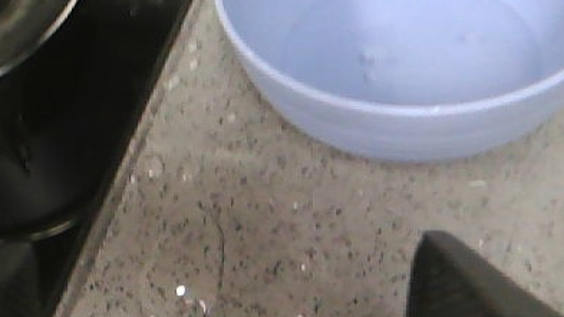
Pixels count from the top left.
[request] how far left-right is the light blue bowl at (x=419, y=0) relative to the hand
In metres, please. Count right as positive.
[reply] 0.090
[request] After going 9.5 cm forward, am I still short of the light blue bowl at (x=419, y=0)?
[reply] Yes.
